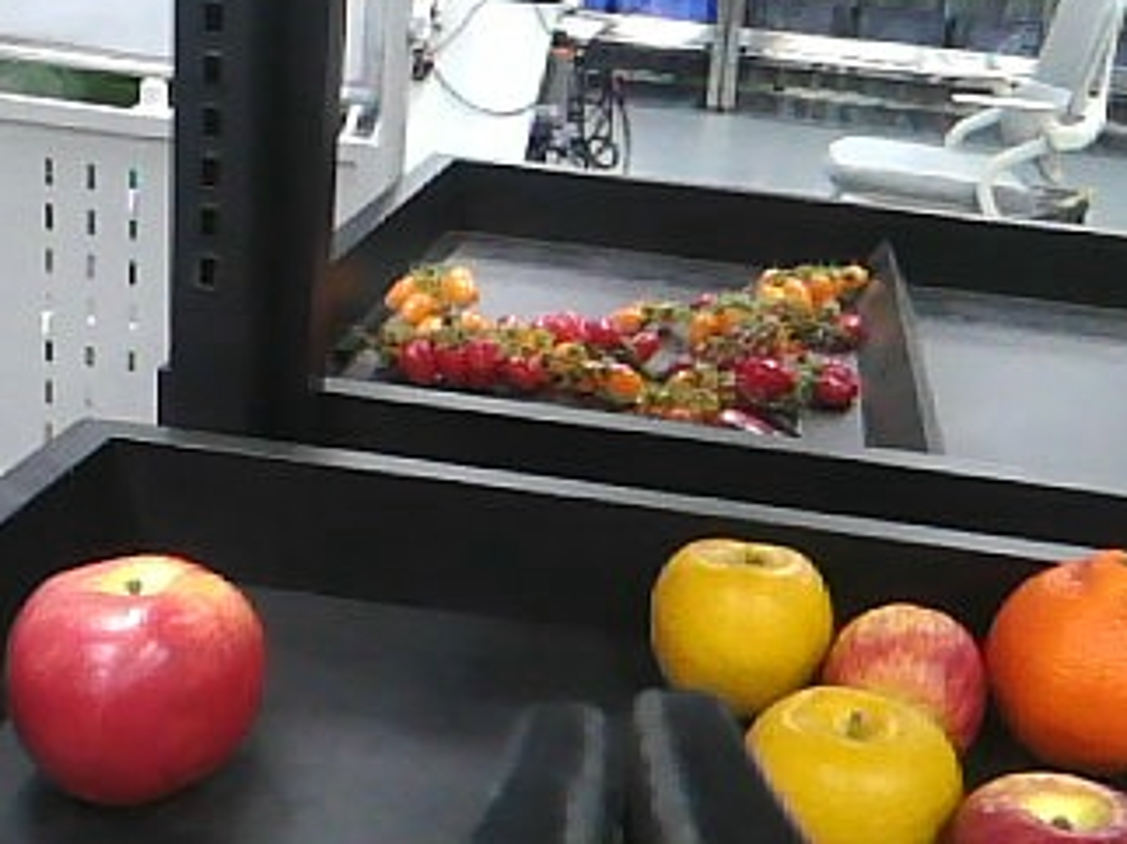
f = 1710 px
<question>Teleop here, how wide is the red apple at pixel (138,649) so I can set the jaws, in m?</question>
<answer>approximately 0.091 m</answer>
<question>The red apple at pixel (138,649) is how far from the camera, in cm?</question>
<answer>approximately 62.8 cm</answer>
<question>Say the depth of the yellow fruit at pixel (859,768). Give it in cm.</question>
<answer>approximately 61.9 cm</answer>
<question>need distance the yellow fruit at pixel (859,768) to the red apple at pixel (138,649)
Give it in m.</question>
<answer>approximately 0.266 m</answer>
